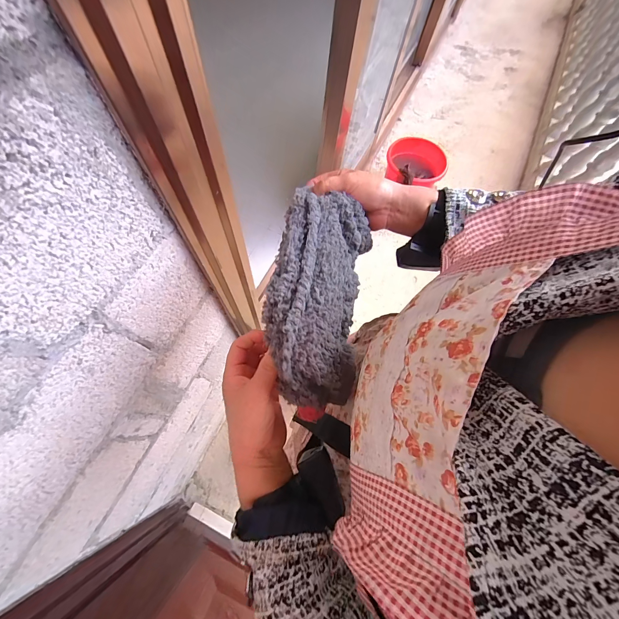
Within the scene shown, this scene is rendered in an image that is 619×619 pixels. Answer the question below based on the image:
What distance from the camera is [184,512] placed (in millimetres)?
1121

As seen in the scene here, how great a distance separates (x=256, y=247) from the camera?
1.757 meters

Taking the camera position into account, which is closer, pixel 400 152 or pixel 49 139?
pixel 49 139

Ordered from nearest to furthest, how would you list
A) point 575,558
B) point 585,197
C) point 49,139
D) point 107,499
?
1. point 575,558
2. point 585,197
3. point 49,139
4. point 107,499

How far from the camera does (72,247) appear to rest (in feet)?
0.925

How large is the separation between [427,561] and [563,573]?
5.8cm

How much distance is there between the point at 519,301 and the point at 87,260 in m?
0.376

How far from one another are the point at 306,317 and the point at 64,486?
0.473 m

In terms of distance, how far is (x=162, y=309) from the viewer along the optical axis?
47.2 cm

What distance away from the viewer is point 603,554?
10.4 cm

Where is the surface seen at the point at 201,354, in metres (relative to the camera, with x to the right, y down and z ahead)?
(-0.261, 0.108, 0.710)

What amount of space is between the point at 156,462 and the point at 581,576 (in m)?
0.878

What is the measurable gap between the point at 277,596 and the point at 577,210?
14.10 inches

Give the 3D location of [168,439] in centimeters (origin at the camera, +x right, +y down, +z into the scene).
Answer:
(-36.3, 33.5, 76.1)

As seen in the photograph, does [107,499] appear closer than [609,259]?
No

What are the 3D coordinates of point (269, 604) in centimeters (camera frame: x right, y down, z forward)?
(-3.3, 24.2, 24.2)

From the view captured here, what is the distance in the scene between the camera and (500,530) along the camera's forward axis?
0.401 ft

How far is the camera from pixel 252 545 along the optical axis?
0.252 metres

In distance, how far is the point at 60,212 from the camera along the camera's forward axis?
10.10 inches

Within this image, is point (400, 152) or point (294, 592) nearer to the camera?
point (294, 592)

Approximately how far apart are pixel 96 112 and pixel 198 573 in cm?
114.7

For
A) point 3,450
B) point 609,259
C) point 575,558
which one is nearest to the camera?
point 575,558

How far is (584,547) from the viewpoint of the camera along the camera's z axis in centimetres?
10.9
